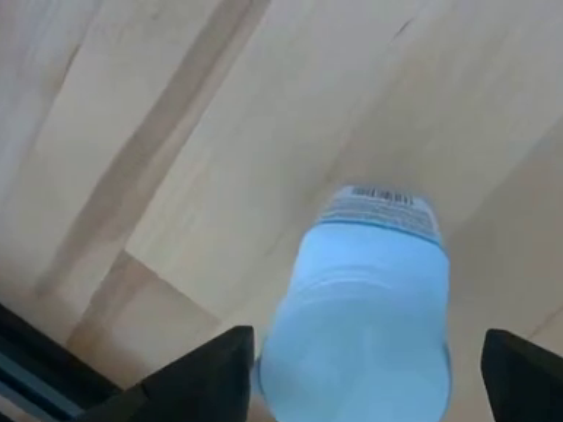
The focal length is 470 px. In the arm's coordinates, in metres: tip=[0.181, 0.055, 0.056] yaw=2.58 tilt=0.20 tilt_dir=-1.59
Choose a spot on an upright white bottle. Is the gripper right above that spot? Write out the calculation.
Upright white bottle: pixel (358, 339)
Where the gripper would land: (369, 349)
Gap right in the picture ≈ -0.002 m
Gap up in the picture ≈ 0.008 m
Picture right, in the arm's axes = (cos(yaw), sin(yaw)) = (cos(2.58), sin(2.58)) = (-0.846, 0.533)
Picture up, in the arm's axes = (-sin(yaw), cos(yaw)) = (-0.533, -0.846)
Move = gap right × picture right + gap up × picture up = -0.002 × (-0.846, 0.533) + 0.008 × (-0.533, -0.846) = (-0.003, -0.008) m
New position = tip + move = (0.181, 0.055) + (-0.003, -0.008) = (0.178, 0.047) m
Length of the move = √((-0.003)² + (-0.008)²) = 0.009 m
Lined up (within 0.02 m)? 0.009 < 0.02, so yes
